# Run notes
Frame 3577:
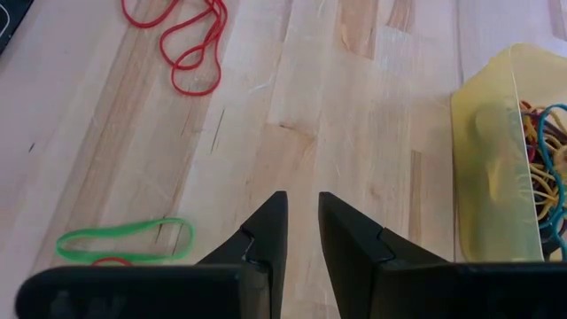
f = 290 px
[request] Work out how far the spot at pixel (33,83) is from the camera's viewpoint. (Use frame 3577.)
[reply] around 0.193 meters
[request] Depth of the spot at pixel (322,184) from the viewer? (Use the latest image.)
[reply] around 0.226 meters
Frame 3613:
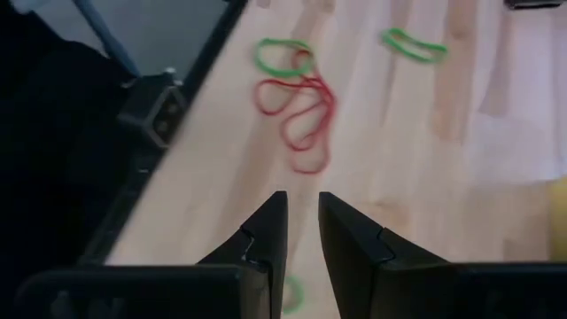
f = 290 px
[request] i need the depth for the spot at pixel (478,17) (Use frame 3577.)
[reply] around 0.333 meters
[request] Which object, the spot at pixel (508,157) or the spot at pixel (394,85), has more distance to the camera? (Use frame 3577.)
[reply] the spot at pixel (394,85)
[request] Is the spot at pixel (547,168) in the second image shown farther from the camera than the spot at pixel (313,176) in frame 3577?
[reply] yes
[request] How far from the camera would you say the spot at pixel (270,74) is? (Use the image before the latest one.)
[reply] around 0.241 meters
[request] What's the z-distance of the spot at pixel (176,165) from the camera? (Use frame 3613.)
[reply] around 0.260 meters
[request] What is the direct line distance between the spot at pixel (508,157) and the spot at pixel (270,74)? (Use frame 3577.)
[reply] around 0.191 meters
